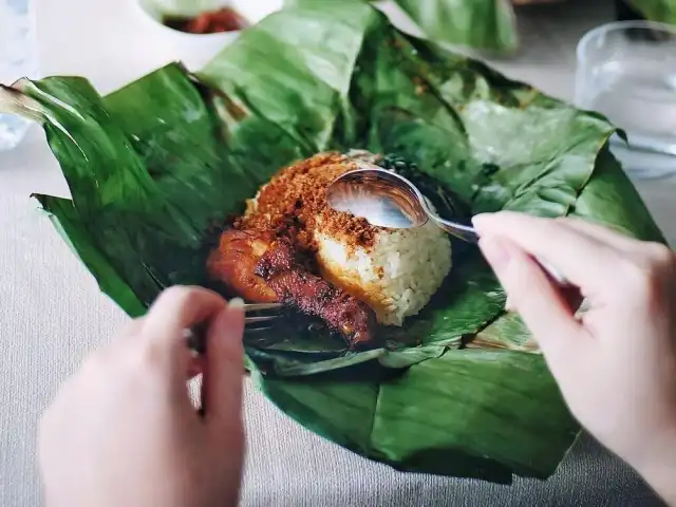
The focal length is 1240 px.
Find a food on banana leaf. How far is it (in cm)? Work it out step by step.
Location: (327, 255)
Endpoints: (226, 229), (437, 286)
Span in the image = √((437 - 226)² + (286 - 229)²) = 219 px
Physical span ≈ 13.1 cm
Distance from the camera = focal length · physical span / span in the image = 1240 · 13.1 / 219 = 74.2 cm
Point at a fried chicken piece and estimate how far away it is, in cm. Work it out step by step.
Location: (285, 282)
Endpoints: (220, 246), (372, 329)
Span in the image = √((372 - 220)² + (329 - 246)²) = 173 px
Physical span ≈ 10.1 cm
Distance from the camera = focal length · physical span / span in the image = 1240 · 10.1 / 173 = 72.4 cm
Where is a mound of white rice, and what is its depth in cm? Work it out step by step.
Location: (374, 262)
Endpoints: (266, 184), (433, 294)
Span in the image = √((433 - 266)² + (294 - 184)²) = 200 px
Physical span ≈ 12.0 cm
Distance from the camera = focal length · physical span / span in the image = 1240 · 12.0 / 200 = 74.4 cm
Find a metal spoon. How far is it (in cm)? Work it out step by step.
Location: (398, 205)
Endpoints: (335, 180), (567, 281)
Span in the image = √((567 - 335)² + (281 - 180)²) = 253 px
Physical span ≈ 15.7 cm
Distance from the camera = focal length · physical span / span in the image = 1240 · 15.7 / 253 = 76.9 cm
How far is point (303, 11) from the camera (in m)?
0.840
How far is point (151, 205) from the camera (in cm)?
74.5
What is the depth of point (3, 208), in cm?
77.9
